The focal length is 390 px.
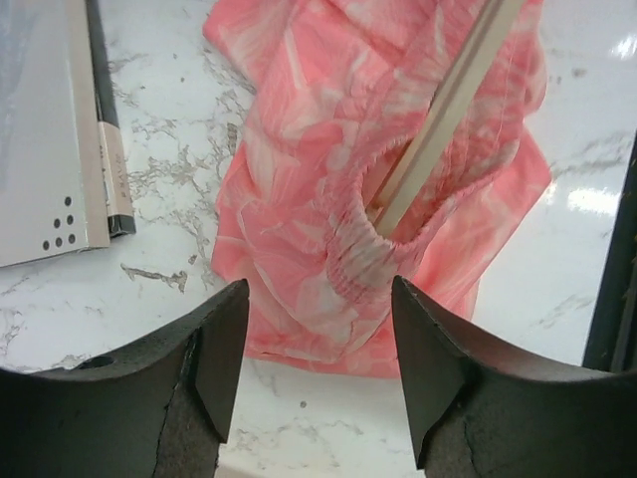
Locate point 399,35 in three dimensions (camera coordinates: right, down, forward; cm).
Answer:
(4.9, -13.4, 25.4)

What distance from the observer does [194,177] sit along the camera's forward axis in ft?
1.071

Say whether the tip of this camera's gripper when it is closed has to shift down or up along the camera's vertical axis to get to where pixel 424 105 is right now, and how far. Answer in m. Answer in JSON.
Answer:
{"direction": "up", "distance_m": 0.100}

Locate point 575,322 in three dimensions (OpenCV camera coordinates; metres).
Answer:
(0.180, 0.058, 0.276)

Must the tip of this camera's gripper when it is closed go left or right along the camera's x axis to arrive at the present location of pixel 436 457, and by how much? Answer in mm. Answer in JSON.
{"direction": "right", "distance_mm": 29}

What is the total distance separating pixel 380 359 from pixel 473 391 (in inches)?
7.72

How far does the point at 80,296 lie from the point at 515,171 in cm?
36.1

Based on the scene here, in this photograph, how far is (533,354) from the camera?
8.1 cm

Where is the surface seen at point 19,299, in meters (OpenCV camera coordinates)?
(-0.274, 0.053, 0.346)

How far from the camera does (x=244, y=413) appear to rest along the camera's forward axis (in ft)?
1.011

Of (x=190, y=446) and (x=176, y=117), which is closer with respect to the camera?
(x=190, y=446)

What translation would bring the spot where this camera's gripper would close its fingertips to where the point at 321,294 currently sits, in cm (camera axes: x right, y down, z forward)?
(0.0, 1.2, 7.5)

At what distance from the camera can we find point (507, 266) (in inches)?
11.21

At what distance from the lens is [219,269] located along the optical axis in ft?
0.949

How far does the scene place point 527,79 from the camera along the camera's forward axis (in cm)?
26.7

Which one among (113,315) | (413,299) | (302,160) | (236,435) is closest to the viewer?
(413,299)

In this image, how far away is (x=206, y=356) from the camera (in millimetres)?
95

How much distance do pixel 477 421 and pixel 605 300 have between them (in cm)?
27.1

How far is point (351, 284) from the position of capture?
186 millimetres

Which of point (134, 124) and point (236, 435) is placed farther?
point (134, 124)

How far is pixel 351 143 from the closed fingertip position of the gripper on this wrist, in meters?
0.134

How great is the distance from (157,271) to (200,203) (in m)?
0.068

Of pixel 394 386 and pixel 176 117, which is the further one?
pixel 176 117

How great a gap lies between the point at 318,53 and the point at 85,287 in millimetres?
274

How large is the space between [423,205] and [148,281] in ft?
0.763

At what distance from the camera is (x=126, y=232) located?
1.067 ft

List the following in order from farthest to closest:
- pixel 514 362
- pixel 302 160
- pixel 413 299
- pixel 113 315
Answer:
pixel 113 315
pixel 302 160
pixel 413 299
pixel 514 362
